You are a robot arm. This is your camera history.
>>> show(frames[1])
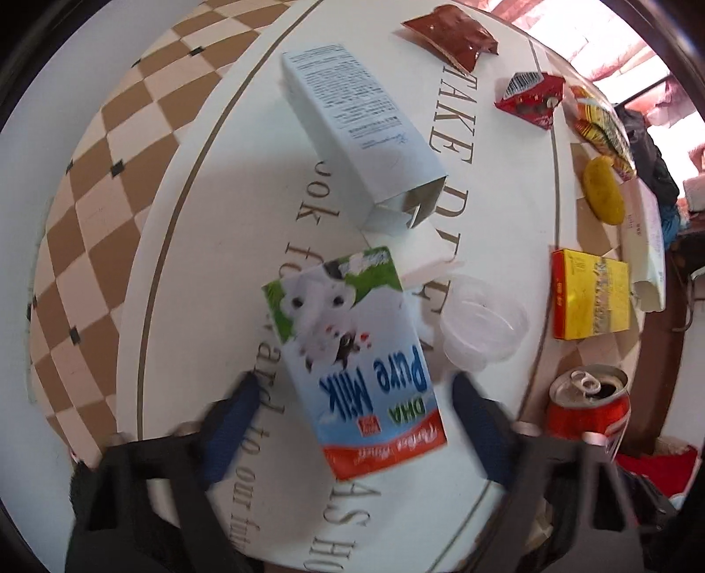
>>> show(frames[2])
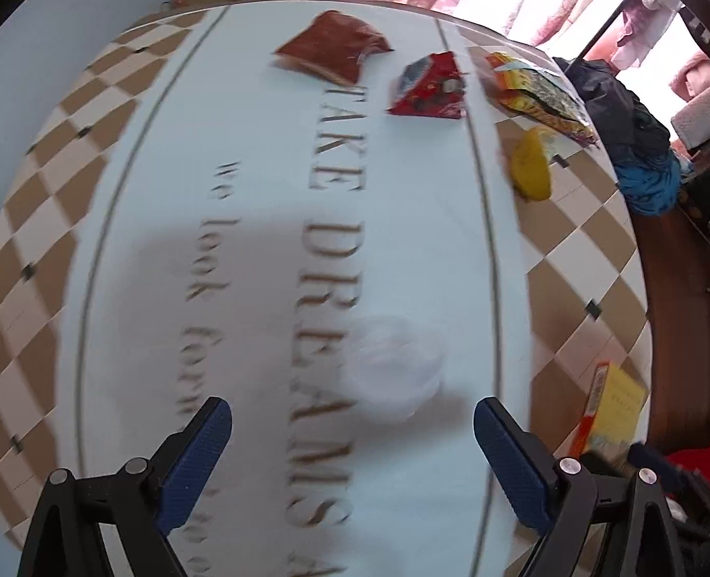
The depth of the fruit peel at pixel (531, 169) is 7 inches.
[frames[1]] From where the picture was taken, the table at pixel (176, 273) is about 5 inches away.
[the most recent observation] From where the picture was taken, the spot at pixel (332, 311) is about 6 inches away.
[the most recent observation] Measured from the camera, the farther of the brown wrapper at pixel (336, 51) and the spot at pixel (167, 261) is the brown wrapper at pixel (336, 51).
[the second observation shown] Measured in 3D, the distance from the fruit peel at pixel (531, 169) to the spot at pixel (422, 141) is 3 inches.
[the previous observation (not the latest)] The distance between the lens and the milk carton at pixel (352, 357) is 4 inches.
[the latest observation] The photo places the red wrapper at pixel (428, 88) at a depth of 6 inches.
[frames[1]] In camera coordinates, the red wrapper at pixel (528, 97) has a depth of 5 inches.
